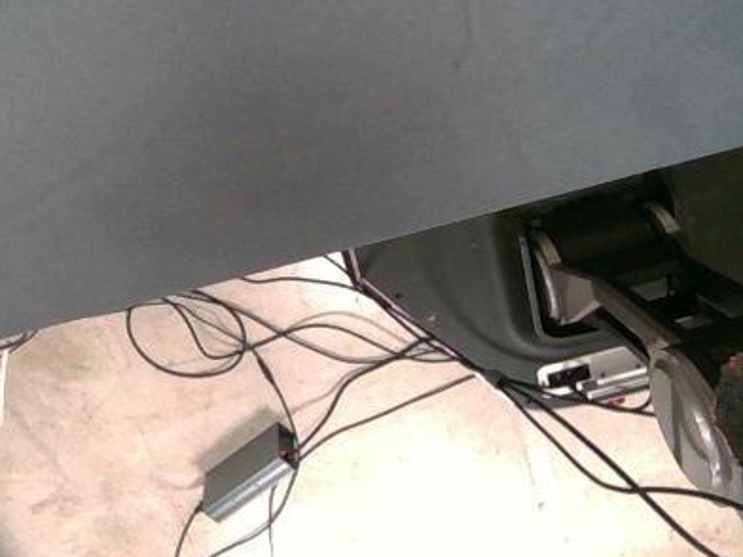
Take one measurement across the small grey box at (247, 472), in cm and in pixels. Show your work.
Actual size ≈ 26.5 cm
Opposite edges: (201, 507), (292, 439)
Size in pixels = √((292 - 201)² + (507 - 439)²) = 114 px
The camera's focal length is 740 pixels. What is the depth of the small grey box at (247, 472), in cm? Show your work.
Depth = focal length · actual size / size in pixels = 740 · 26.5 / 114 = 172.0 cm
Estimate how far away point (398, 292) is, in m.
1.080
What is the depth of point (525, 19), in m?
0.282
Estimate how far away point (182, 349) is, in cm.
155.6
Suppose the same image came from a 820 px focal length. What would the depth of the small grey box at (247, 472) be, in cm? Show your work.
Depth = focal length · actual size / size in pixels = 820 · 26.5 / 114 = 190.6 cm
